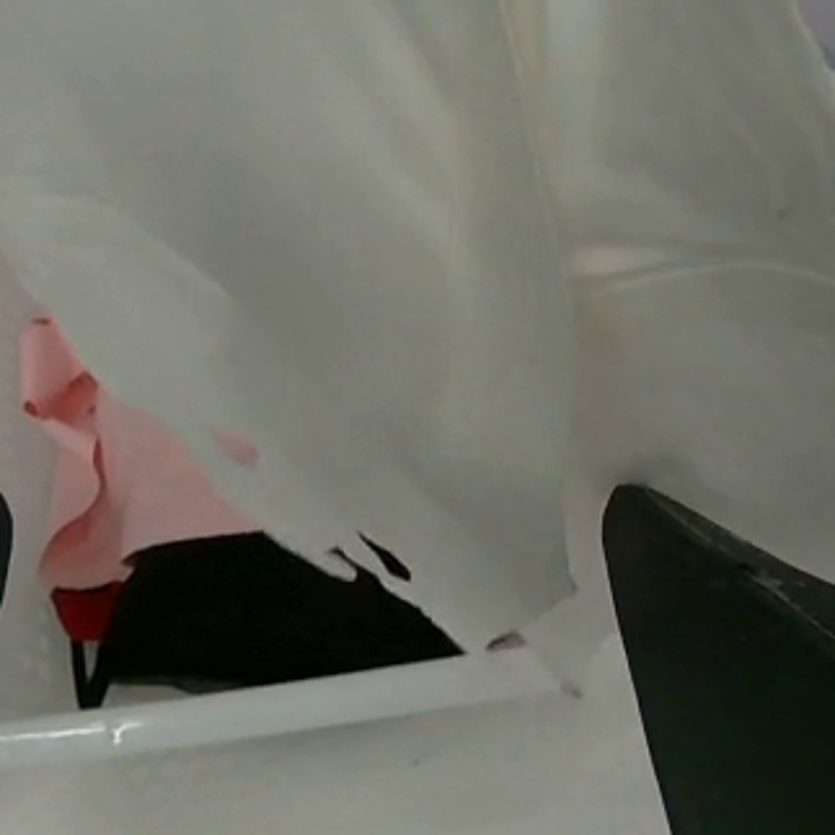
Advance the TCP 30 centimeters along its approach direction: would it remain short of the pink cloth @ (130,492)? no
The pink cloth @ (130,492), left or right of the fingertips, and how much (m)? Probably 0.07 meters left.
